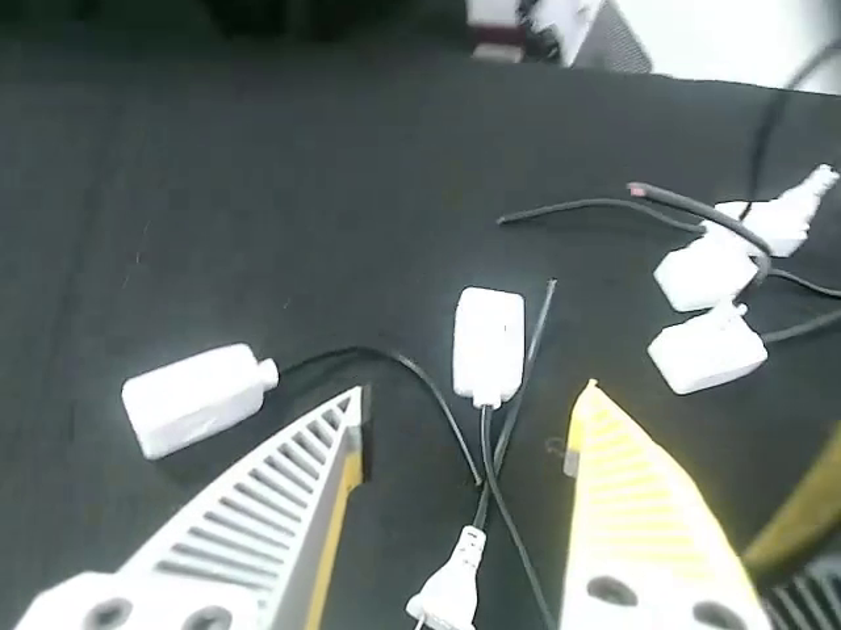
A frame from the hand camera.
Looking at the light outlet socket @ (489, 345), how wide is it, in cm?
about 3.3 centimeters
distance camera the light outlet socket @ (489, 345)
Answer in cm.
about 27.2 centimeters
